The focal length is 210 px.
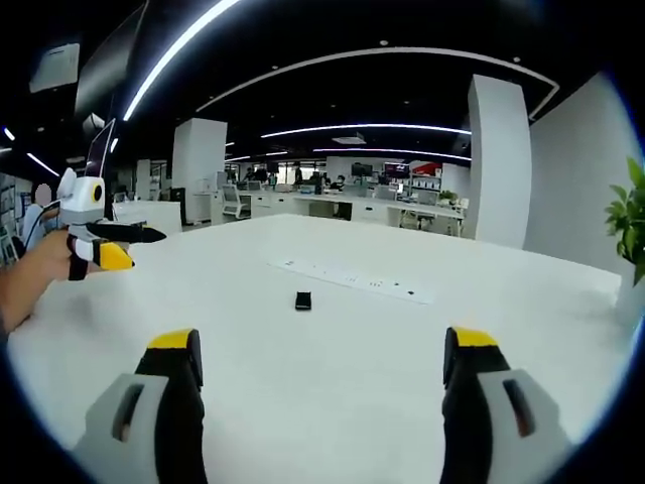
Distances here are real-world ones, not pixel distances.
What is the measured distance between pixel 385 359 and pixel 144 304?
1.132 feet

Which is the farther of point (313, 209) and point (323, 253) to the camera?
point (313, 209)

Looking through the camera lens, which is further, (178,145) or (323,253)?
(178,145)

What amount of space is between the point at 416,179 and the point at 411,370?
5353mm

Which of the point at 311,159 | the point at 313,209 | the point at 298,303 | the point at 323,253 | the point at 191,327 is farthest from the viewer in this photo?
the point at 311,159

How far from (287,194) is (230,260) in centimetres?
268.2

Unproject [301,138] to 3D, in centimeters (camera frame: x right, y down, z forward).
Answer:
(-49.4, -255.6, 481.0)

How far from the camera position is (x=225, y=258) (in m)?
0.473

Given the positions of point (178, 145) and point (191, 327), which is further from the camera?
point (178, 145)

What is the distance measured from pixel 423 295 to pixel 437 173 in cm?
527.6

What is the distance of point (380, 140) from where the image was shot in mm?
4786

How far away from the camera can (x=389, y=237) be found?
2.379 ft

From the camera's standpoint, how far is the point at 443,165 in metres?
4.429

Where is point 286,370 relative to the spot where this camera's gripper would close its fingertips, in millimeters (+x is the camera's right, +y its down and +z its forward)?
(-45, 69, 47)

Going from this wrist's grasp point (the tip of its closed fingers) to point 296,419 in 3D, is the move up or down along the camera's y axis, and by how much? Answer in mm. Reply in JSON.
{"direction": "down", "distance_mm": 82}

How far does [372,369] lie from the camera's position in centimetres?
17.9

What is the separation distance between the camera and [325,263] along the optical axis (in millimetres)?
449

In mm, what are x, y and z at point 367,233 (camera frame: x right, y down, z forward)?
(163, -28, 744)

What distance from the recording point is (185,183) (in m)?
4.001

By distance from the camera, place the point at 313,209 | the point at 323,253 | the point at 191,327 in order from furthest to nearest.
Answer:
the point at 313,209
the point at 323,253
the point at 191,327

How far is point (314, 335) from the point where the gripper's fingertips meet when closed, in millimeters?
123

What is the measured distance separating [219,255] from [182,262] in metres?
0.099

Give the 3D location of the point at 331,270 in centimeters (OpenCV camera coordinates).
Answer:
(1.8, 5.8, 41.2)

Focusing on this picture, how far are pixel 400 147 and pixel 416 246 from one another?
4983 millimetres

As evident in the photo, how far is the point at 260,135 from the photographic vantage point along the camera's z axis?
196.54 inches

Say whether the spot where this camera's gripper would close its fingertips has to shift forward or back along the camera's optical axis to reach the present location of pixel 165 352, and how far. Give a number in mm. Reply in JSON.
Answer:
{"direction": "back", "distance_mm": 61}

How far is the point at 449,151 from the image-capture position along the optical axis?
4.167 metres
